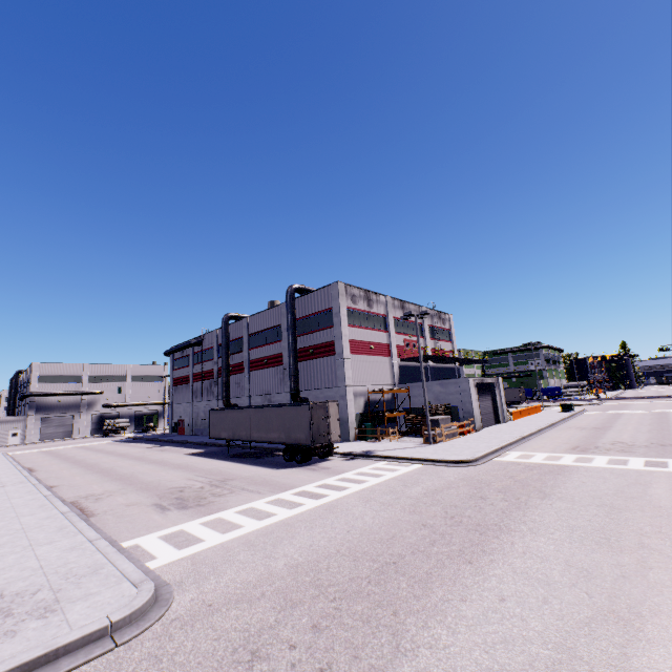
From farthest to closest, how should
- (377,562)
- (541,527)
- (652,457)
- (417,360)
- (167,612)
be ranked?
(417,360) > (652,457) > (541,527) > (377,562) > (167,612)

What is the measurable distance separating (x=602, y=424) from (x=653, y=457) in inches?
641

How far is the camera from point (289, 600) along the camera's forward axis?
7.08m

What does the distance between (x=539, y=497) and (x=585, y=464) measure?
6.55 meters

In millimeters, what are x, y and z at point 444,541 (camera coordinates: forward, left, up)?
(9320, -3015, -5694)

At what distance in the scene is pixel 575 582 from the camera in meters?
6.98

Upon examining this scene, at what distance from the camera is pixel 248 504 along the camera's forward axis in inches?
556

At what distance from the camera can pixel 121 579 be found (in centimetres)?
796

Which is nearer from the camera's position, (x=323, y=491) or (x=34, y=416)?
(x=323, y=491)

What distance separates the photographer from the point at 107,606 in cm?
686

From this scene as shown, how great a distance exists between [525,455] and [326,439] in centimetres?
1212

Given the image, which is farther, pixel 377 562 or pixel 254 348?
pixel 254 348

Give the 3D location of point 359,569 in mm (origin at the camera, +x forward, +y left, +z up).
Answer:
(8125, -571, -5649)

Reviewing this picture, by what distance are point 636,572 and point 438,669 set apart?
5312 mm

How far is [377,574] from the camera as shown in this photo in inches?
308

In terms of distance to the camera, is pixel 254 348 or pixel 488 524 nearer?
pixel 488 524

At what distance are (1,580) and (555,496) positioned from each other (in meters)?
16.9

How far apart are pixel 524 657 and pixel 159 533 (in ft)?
36.4

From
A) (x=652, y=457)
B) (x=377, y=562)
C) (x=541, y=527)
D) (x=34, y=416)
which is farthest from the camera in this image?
(x=34, y=416)

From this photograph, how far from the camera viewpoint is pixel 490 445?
74.0 feet

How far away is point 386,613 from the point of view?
6410mm

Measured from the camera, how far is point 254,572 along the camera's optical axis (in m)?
8.34

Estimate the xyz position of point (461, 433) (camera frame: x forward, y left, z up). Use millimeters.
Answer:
(28656, -10701, -8283)
